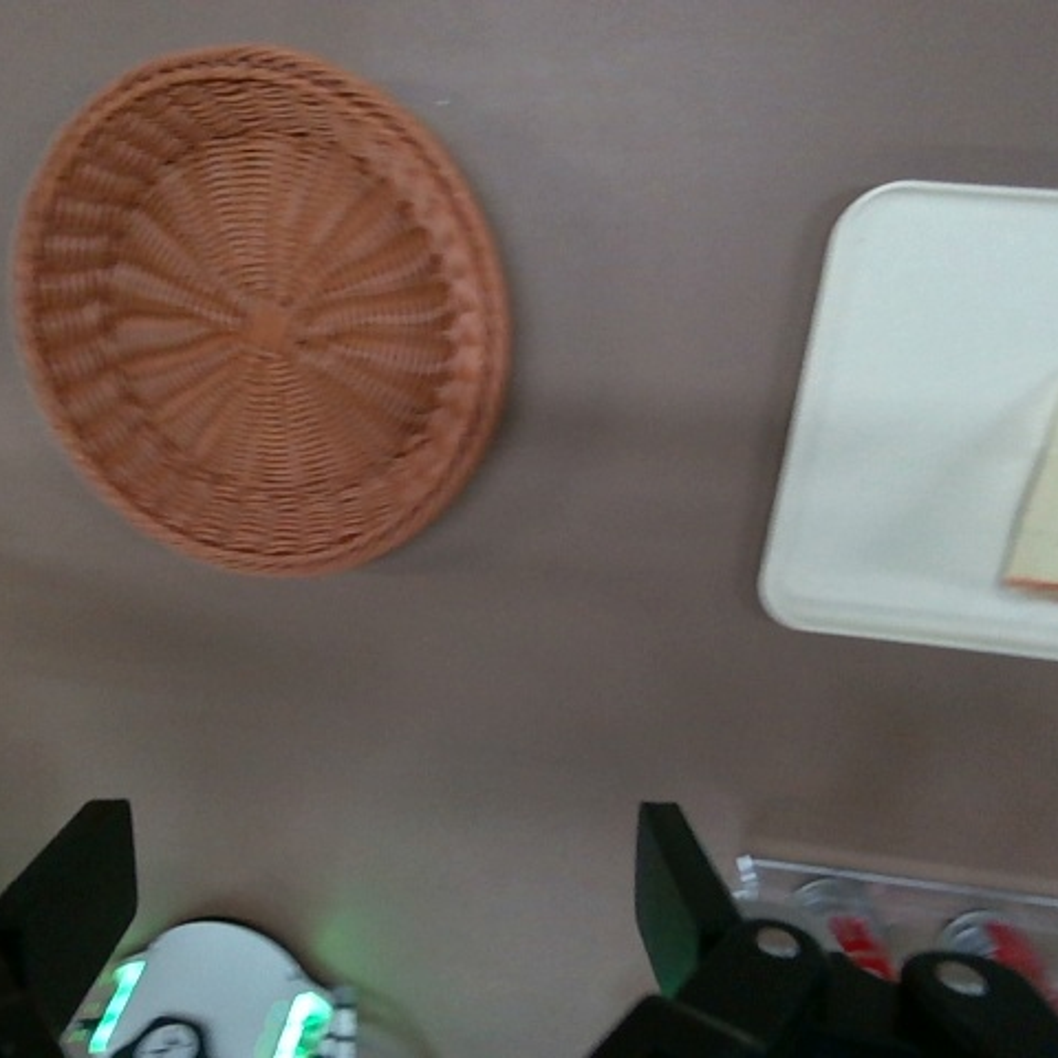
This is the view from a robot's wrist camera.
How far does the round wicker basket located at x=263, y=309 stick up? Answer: I'd say 61 millimetres.
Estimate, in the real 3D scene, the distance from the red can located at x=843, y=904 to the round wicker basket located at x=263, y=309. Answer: The distance is about 573 millimetres.
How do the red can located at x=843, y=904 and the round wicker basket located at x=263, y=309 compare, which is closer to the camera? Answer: The round wicker basket is nearer the lens.
